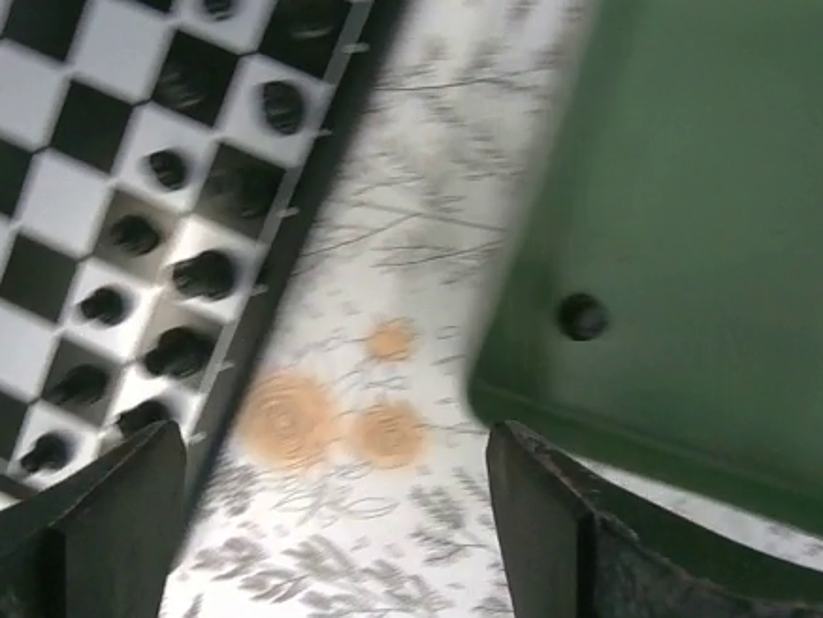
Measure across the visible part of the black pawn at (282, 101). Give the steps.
True span ≈ 1.9 cm
Edge pixels: (282, 81), (282, 134)
Span in the image = 134 − 81 = 53 px
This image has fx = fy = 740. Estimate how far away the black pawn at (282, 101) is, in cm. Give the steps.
Distance = focal length × true span ÷ span in the image = 740 × 1.9 ÷ 53 = 26.5 cm
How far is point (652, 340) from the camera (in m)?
0.279
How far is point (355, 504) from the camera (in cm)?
30.4
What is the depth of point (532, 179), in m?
0.277
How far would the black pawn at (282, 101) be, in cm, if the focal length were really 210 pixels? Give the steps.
Distance = focal length × true span ÷ span in the image = 210 × 1.9 ÷ 53 = 7.5 cm
